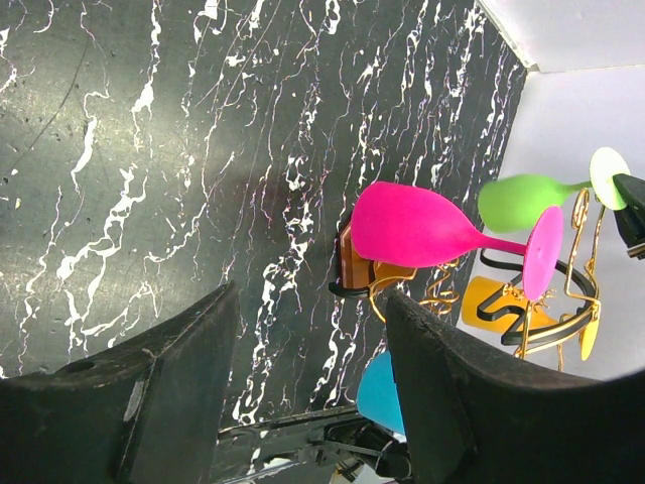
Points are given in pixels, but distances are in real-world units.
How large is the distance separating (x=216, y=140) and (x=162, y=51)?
0.091 metres

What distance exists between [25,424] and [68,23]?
0.355 metres

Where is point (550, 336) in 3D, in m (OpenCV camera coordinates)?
(0.226, 0.088, 0.375)

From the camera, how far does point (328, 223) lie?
1.740 feet

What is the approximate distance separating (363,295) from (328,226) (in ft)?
0.367

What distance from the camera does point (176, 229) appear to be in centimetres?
39.4

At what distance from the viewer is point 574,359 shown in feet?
2.338

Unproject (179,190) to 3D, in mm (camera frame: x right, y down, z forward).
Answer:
(-133, -54, 388)

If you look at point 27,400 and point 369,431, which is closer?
point 27,400

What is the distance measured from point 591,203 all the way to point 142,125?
30.91 inches

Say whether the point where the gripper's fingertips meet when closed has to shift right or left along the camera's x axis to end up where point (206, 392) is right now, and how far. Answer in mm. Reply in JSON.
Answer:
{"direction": "left", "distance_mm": 28}

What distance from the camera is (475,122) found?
724mm

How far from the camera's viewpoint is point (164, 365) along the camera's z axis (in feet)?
0.258

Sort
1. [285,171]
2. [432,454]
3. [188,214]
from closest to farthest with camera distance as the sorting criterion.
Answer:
[432,454] < [188,214] < [285,171]

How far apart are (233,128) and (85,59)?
142mm

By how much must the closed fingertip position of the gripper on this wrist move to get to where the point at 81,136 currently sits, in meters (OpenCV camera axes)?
(-0.191, -0.108, 0.173)

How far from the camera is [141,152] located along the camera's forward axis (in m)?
0.356

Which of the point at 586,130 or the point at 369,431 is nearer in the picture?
the point at 369,431

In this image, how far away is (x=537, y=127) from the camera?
840 millimetres

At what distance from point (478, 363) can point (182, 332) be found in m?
0.067

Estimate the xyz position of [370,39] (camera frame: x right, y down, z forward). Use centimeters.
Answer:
(7.2, -26.7, 51.1)

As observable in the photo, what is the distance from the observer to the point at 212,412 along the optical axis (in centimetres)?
11.4

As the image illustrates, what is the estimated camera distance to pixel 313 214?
51.0cm

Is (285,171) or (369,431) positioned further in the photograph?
(369,431)

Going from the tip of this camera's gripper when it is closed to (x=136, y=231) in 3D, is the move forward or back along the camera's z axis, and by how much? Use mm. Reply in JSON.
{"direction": "forward", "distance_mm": 219}

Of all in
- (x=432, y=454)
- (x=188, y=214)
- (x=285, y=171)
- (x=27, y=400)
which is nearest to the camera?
(x=27, y=400)

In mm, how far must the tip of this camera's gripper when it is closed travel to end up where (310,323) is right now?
411
